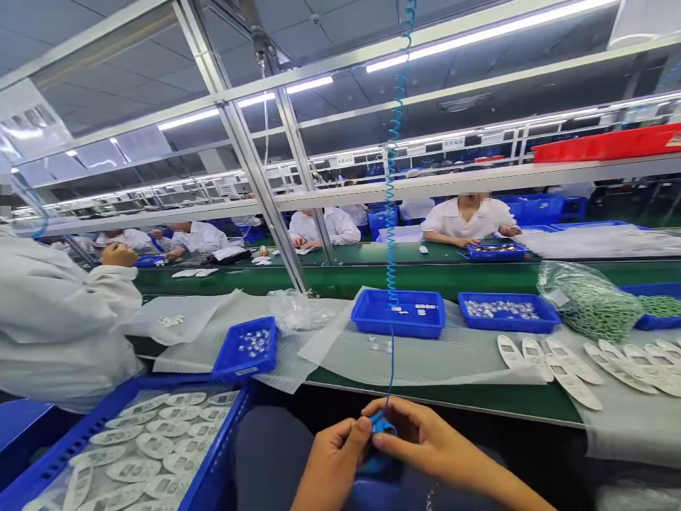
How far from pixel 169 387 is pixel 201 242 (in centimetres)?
152.8

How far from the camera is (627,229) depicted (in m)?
1.010

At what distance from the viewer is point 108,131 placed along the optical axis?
1.997 ft

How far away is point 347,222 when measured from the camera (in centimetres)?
162.3

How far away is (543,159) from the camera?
0.640 m

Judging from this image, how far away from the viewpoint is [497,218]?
1.257 meters

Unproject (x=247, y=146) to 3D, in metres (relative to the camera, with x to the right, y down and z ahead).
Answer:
(-0.247, -0.387, 0.602)

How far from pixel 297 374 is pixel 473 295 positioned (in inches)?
22.87

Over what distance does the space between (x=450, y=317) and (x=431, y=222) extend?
92.6cm

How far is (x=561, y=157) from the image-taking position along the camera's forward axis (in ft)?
1.821

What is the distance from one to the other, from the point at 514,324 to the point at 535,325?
5.1 cm

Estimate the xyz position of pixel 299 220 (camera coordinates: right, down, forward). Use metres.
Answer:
(-0.316, -0.357, 1.735)

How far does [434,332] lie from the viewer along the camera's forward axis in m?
0.575

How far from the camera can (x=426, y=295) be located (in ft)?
2.245

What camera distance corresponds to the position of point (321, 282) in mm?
1756

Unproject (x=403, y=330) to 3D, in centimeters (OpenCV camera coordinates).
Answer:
(17.4, 27.4, 60.0)
